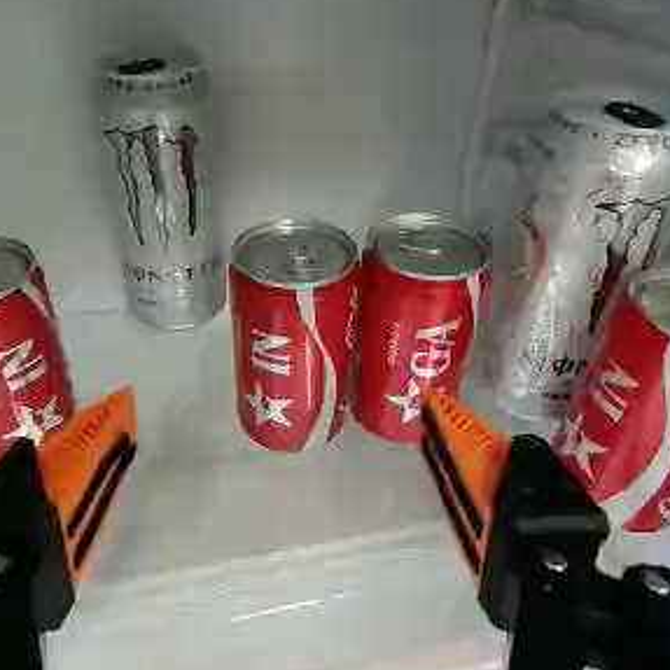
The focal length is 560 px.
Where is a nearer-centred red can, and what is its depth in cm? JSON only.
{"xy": [295, 346], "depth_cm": 23.6}
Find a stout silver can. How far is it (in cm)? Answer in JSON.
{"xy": [596, 246], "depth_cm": 22.6}
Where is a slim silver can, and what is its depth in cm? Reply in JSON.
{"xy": [162, 204], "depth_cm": 30.1}
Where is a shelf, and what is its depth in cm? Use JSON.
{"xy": [262, 601], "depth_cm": 22.4}
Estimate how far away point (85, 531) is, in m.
0.149
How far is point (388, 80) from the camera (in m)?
0.348
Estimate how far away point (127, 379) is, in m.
0.326
